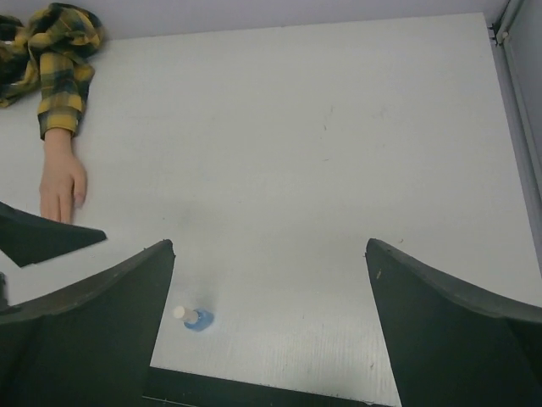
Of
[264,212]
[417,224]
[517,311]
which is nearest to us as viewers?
[517,311]

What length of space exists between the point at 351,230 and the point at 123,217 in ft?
1.267

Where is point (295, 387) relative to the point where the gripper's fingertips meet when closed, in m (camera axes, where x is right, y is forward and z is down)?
(0.030, 0.256, 0.205)

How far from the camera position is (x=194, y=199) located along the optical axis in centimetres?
56.3

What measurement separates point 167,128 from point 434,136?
487 millimetres

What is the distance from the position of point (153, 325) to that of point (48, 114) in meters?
0.714

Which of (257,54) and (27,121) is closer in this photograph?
(257,54)

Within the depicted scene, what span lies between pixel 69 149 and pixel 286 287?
507mm

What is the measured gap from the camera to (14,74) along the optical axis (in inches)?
30.08

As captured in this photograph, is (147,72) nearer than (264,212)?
No

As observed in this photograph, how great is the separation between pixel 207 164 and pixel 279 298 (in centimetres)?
27.2

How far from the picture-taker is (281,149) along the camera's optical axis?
0.574 metres

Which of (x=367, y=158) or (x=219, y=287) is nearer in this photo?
(x=219, y=287)

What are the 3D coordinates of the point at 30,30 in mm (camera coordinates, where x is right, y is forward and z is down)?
(-546, 742, -401)

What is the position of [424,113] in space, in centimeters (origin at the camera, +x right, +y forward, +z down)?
(25.8, 55.3, -15.9)

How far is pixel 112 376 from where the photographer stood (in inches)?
3.72

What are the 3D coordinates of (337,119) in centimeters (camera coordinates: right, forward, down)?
(11.5, 58.1, -15.4)

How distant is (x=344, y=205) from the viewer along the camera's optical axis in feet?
1.654

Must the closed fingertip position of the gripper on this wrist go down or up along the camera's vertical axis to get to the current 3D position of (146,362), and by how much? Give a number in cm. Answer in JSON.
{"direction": "down", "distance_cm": 4.0}

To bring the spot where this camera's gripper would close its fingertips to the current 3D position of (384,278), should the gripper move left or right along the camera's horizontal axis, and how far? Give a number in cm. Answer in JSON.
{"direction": "right", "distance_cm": 4.5}

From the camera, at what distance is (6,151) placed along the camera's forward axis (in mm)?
713

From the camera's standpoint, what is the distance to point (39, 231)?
0.932ft

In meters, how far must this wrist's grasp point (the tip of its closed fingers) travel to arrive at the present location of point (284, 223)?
0.361

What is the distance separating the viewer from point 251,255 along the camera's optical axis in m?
0.497

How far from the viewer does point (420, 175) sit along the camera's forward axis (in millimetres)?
504

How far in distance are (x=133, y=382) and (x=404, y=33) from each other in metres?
0.739

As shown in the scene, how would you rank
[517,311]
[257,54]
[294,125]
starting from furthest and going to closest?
[257,54]
[294,125]
[517,311]
